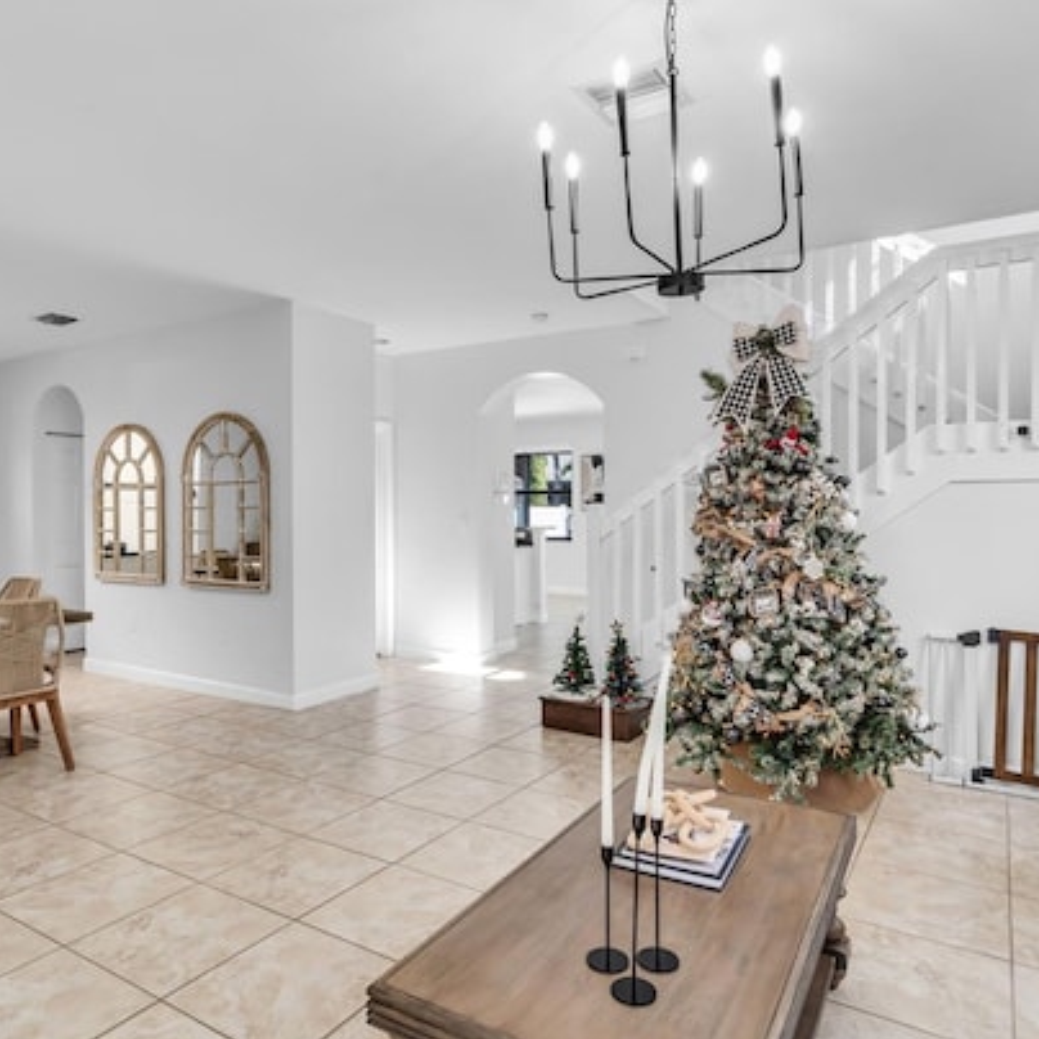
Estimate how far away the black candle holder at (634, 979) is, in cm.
136.9
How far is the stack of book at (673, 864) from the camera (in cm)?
179.5
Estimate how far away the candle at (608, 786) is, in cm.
138.6
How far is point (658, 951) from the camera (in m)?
1.46
